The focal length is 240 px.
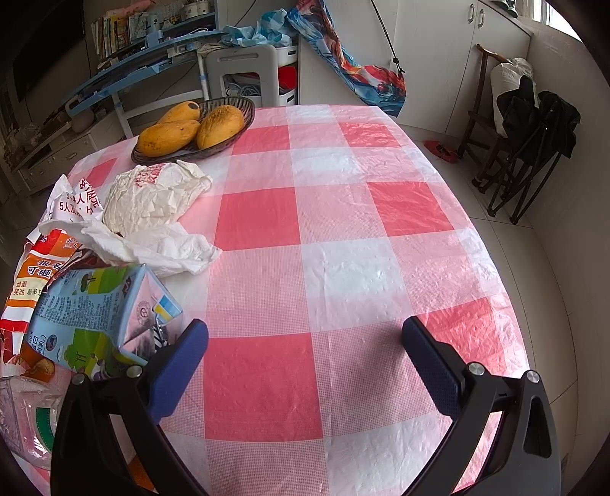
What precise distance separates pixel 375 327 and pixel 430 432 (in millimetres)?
65

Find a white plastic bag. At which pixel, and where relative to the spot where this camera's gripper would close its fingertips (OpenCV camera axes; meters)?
(160, 248), offset (-0.087, -0.041, -0.008)

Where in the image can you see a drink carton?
(103,313)

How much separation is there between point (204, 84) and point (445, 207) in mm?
1158

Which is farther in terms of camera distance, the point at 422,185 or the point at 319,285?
the point at 422,185

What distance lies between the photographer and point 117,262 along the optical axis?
9.8 centimetres

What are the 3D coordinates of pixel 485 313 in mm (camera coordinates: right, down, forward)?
(112, 35, 111)

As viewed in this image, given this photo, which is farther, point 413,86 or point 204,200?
point 413,86

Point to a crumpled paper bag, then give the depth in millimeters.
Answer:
[152, 198], 133 millimeters

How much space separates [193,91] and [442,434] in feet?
4.38

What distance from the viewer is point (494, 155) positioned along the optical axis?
725 mm

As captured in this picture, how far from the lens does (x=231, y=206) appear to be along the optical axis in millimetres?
160

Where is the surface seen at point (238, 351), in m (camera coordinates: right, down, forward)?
(-0.032, 0.047, 0.106)

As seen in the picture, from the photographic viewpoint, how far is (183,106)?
0.691 feet

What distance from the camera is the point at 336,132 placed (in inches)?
8.64

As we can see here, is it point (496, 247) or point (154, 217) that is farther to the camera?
point (496, 247)

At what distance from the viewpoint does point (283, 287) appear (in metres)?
0.13

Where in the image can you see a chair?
(526, 126)

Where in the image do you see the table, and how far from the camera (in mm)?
[343,267], 132 mm

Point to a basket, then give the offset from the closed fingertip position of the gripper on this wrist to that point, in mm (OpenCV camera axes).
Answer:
(248, 119), offset (-58, -175, 74)

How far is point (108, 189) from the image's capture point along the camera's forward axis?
17.9 centimetres

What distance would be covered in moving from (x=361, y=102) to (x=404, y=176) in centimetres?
97.2

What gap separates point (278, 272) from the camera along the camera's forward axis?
13.1 centimetres
